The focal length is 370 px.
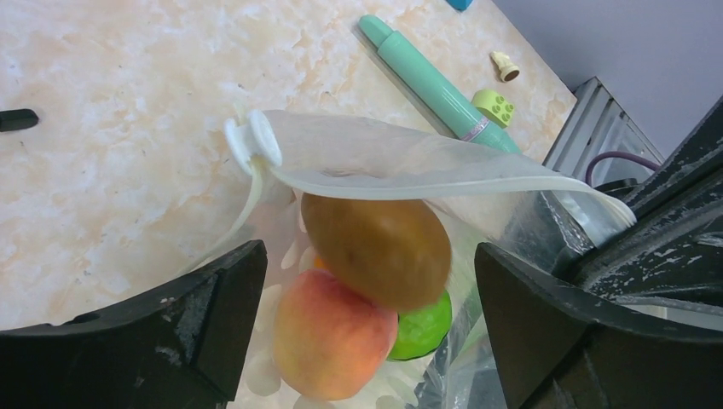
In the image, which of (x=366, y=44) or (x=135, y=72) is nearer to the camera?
(x=135, y=72)

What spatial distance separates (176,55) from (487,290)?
320 mm

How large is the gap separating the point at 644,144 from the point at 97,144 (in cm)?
73.1

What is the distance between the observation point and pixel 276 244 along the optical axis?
1.026 ft

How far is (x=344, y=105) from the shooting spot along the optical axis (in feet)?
1.230

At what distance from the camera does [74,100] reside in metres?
0.276

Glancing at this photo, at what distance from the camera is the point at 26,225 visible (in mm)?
247

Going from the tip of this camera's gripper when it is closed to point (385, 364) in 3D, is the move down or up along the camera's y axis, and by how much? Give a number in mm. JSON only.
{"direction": "down", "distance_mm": 123}

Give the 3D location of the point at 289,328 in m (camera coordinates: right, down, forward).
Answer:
(-0.045, 0.071, 0.212)

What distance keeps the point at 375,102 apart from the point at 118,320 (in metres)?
0.352

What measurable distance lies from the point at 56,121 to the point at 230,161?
4.86 inches

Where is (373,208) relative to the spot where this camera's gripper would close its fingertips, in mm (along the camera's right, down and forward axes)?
(3, -18, 24)

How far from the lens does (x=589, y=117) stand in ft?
1.800

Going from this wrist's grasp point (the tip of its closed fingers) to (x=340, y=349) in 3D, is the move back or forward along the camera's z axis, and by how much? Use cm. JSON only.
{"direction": "forward", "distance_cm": 4.6}

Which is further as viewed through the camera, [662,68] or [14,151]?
[662,68]

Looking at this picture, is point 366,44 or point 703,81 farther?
point 703,81

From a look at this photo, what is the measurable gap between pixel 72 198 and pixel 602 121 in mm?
657

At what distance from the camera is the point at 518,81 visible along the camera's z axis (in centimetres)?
50.2

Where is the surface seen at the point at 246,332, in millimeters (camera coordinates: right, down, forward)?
(-42, 45, 128)

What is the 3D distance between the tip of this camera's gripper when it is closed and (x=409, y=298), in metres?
0.047

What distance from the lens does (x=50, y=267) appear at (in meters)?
0.247

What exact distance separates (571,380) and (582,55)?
617mm

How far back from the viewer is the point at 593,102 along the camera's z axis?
1.849 feet

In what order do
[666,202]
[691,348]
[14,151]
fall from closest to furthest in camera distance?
[691,348] → [666,202] → [14,151]

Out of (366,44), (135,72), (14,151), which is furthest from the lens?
(366,44)

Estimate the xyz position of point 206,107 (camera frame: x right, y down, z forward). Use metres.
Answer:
(-0.139, -0.084, 0.316)

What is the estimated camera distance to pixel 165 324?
7.8cm
